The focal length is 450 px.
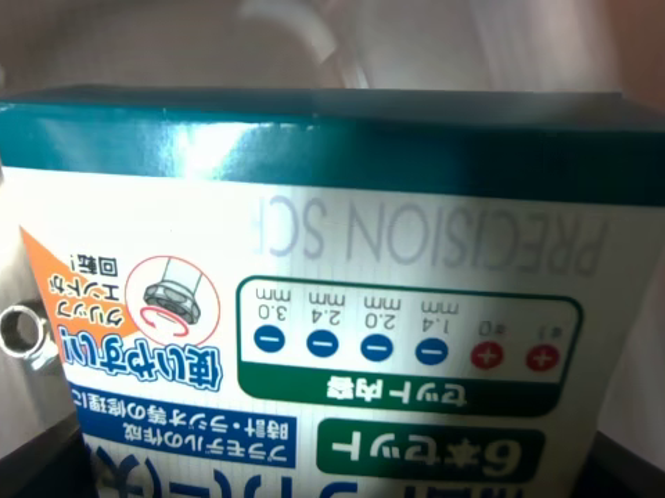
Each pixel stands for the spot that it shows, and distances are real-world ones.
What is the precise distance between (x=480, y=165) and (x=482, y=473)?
42 mm

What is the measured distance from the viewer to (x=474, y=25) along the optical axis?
0.615 ft

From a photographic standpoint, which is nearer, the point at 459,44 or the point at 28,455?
the point at 28,455

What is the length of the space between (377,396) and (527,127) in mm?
35

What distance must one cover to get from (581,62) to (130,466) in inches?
8.71

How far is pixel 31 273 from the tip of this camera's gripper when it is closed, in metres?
0.13

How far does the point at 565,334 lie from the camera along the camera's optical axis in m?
0.05

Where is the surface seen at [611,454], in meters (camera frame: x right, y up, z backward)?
(0.038, -0.028, -0.063)

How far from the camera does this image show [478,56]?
18.9cm

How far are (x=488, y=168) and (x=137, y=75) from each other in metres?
0.16

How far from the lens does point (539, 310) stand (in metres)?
0.05

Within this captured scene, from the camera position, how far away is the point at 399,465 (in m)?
0.06

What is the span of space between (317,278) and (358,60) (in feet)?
0.49

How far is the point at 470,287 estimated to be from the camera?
0.166ft

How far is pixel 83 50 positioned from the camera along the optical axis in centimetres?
16.0

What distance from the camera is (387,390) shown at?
0.06 metres

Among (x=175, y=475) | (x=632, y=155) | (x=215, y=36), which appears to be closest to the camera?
(x=632, y=155)

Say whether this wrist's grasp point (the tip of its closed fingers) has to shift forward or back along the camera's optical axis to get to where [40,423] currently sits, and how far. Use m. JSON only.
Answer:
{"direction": "forward", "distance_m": 0.070}

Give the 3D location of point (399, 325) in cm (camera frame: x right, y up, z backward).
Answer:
(0.8, -0.9, -5.3)

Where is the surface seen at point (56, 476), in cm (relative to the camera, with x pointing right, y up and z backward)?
(-3.7, -3.1, -5.8)

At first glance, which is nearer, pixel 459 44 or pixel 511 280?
pixel 511 280

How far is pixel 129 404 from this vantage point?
6.1 cm

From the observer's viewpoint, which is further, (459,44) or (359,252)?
(459,44)

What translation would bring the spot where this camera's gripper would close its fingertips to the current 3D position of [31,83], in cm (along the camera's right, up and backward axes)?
(-10.4, 9.5, -6.2)

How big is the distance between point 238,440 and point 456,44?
0.18 m

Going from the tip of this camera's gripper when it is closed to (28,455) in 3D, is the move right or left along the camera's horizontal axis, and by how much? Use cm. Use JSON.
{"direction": "left", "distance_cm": 3.6}

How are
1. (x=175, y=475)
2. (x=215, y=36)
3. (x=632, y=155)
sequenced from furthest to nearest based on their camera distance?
(x=215, y=36) → (x=175, y=475) → (x=632, y=155)
